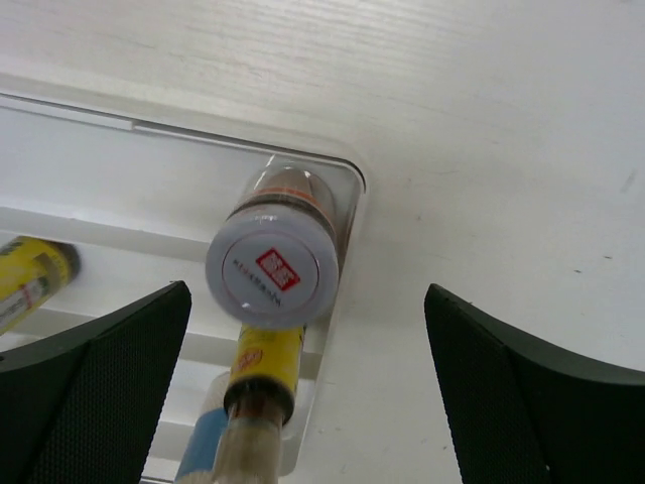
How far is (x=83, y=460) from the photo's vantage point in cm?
8.5

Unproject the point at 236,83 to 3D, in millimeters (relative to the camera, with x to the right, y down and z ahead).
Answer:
(-53, -101, 241)

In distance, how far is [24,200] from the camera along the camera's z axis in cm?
26.6

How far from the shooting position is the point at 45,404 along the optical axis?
7.3 cm

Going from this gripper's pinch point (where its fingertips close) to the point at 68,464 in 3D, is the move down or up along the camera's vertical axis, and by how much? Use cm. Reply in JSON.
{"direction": "down", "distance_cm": 2.8}

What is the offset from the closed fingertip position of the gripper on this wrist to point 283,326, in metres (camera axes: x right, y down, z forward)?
(-0.013, 0.021, 0.042)

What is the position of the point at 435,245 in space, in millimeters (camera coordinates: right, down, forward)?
(81, -2, 282)

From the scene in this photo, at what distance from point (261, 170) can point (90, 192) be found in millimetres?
118

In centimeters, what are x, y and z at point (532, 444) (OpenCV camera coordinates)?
(3.9, 3.7, 7.3)

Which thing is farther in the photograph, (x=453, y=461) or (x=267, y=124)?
(x=453, y=461)

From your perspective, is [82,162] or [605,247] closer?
[82,162]

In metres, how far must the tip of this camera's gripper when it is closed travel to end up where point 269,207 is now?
0.047

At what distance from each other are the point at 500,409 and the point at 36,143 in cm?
29.6

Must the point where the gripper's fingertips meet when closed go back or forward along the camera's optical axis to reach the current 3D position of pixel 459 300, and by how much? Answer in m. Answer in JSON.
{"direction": "back", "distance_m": 0.025}

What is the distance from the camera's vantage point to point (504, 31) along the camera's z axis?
0.227m

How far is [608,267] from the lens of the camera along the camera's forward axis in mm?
286

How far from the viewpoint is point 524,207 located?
0.269 meters

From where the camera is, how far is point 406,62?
0.771 ft

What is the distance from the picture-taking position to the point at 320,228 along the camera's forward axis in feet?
0.583

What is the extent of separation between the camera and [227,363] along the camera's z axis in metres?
0.322

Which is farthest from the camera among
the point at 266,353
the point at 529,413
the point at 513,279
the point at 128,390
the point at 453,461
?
the point at 453,461

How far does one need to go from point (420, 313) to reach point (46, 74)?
29.9 centimetres

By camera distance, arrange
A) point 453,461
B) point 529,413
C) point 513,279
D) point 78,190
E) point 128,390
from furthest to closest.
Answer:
point 453,461
point 513,279
point 78,190
point 128,390
point 529,413

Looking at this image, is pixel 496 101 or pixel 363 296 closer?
pixel 496 101

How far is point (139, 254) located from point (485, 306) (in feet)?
0.852

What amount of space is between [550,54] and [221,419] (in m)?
0.316

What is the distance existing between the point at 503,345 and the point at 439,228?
0.197m
